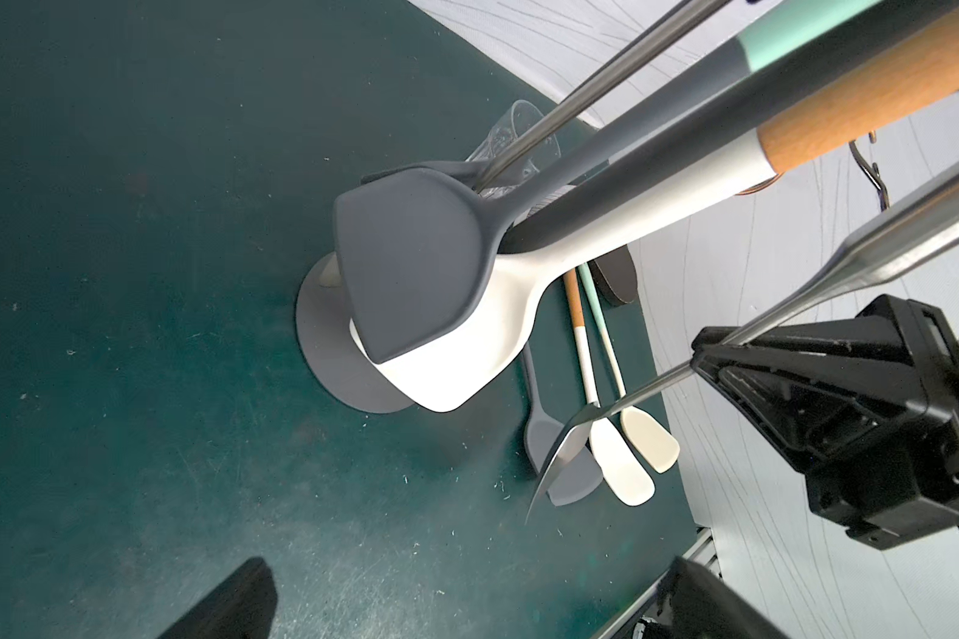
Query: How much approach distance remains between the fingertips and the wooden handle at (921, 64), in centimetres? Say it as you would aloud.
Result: seven centimetres
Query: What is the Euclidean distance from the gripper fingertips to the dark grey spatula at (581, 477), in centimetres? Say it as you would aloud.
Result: thirty-seven centimetres
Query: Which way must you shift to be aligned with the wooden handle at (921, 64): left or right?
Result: right
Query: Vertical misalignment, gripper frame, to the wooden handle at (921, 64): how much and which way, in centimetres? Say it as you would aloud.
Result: up ten centimetres
